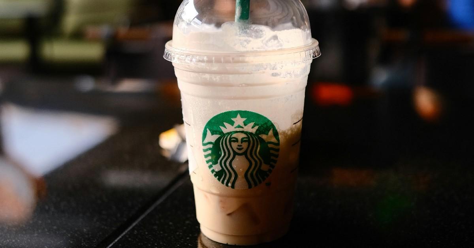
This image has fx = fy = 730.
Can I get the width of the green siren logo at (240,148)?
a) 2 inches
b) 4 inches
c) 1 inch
a) 2 inches
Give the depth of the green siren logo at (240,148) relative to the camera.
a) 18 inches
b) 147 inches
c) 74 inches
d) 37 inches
a) 18 inches
